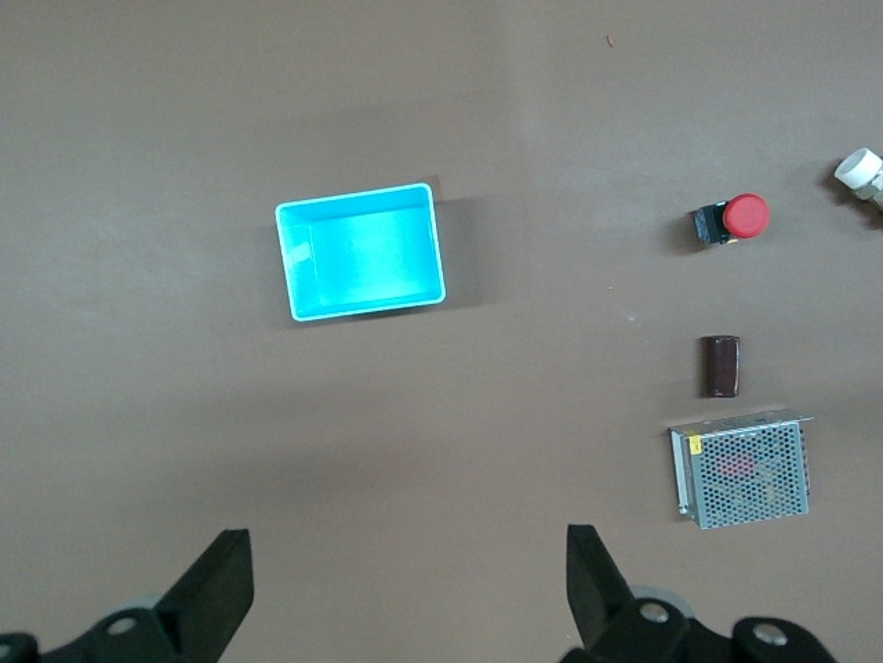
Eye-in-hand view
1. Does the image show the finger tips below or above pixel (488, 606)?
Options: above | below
above
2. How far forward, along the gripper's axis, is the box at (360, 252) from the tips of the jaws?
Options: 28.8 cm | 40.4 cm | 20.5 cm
40.4 cm
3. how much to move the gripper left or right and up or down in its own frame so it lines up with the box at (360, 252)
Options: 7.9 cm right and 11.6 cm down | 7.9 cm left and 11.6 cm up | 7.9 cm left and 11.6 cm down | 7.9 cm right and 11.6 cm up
7.9 cm left and 11.6 cm up
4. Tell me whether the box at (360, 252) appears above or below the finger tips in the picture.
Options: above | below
above
